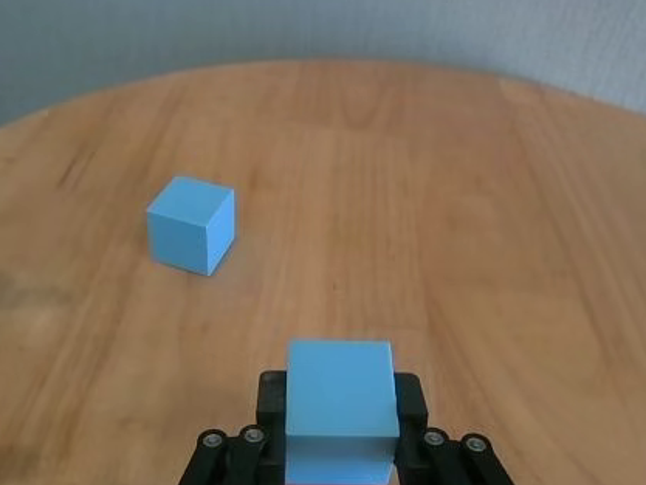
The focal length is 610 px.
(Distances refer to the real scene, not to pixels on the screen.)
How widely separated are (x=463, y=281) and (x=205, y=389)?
0.441 ft

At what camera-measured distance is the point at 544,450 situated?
231mm

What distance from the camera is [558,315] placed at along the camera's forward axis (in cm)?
28.5

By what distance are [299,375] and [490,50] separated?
399mm

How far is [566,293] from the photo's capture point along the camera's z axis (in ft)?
0.977

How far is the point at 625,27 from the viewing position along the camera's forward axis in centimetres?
42.7

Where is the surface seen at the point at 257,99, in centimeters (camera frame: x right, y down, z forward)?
(-4.5, -9.7, 41.4)

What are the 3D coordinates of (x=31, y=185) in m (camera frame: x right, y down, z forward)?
(-0.157, -0.031, 0.320)

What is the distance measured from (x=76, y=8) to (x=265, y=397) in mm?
679

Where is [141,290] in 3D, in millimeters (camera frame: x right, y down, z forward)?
(-81, 21, 271)

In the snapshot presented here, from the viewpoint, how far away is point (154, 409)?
8.95 inches

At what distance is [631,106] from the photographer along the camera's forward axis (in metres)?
0.452

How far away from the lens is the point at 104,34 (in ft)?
2.272

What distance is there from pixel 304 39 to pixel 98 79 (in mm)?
313

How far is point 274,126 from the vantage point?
0.389 meters

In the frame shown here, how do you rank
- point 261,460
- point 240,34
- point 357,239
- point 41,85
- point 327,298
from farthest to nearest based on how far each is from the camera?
point 41,85 > point 240,34 > point 357,239 > point 327,298 > point 261,460

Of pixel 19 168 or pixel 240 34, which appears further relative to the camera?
pixel 240 34

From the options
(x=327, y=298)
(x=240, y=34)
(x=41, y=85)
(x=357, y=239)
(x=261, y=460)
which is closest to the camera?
(x=261, y=460)

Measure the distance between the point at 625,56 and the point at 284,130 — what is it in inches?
9.89

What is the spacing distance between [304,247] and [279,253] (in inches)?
0.54

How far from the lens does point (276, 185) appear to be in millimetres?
341

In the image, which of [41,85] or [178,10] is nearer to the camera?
[178,10]
